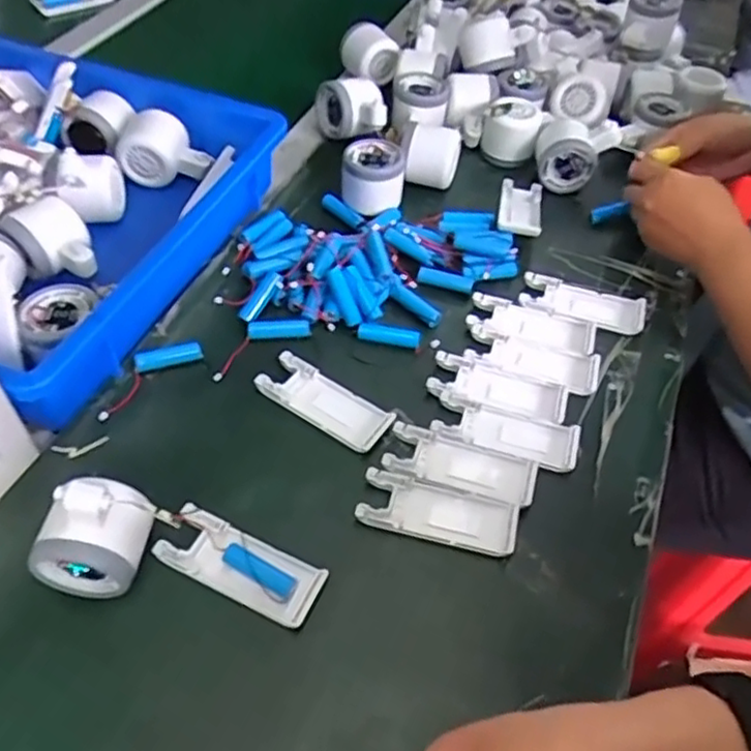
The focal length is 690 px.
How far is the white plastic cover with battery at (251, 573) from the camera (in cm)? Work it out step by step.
Edge pixels: (158, 540), (308, 614)
Real span ≈ 10.4 cm
Span in the image = √((308 - 158)² + (614 - 540)²) = 167 px
Depth = focal length × real span / span in the image = 690 × 10.4 / 167 = 43.0 cm
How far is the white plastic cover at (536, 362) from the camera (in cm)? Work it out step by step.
Edge pixels: (487, 354), (598, 377)
Real span ≈ 9.1 cm
Span in the image = √((598 - 487)² + (377 - 354)²) = 113 px
Depth = focal length × real span / span in the image = 690 × 9.1 / 113 = 55.6 cm
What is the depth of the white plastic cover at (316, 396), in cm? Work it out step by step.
Edge pixels: (259, 374), (376, 442)
Real span ≈ 10.1 cm
Span in the image = √((376 - 259)² + (442 - 374)²) = 135 px
Depth = focal length × real span / span in the image = 690 × 10.1 / 135 = 51.6 cm
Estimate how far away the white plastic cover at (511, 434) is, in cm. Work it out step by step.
Edge pixels: (458, 427), (577, 451)
Real span ≈ 8.9 cm
Span in the image = √((577 - 458)² + (451 - 427)²) = 121 px
Depth = focal length × real span / span in the image = 690 × 8.9 / 121 = 50.8 cm
